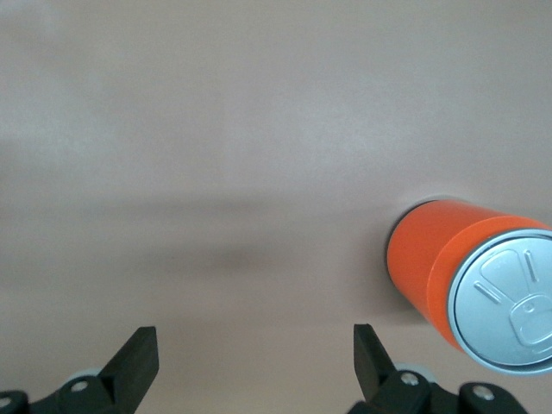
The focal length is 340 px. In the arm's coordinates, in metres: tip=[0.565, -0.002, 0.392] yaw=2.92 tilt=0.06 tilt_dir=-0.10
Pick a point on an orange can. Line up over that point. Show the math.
Orange can: at (470, 265)
Spot straight below the gripper: (282, 214)
Offset right in the picture ~ 0.207 m
Offset up in the picture ~ -0.027 m
Picture right, in the arm's axes = (cos(yaw), sin(yaw)) = (cos(2.92), sin(2.92)) = (-0.976, 0.220)
Picture up, in the arm's axes = (-sin(yaw), cos(yaw)) = (-0.220, -0.976)
Move = offset right * picture right + offset up * picture up = 0.207 * (-0.976, 0.220) + (-0.027) * (-0.220, -0.976) = (-0.196, 0.072) m
Goal = tip + move = (0.565, -0.002) + (-0.196, 0.072) = (0.369, 0.070) m
Distance to move = sqrt((-0.196)**2 + 0.072**2) = 0.209 m
Lined up already (within 0.02 m)? 0.209 >= 0.02, so no
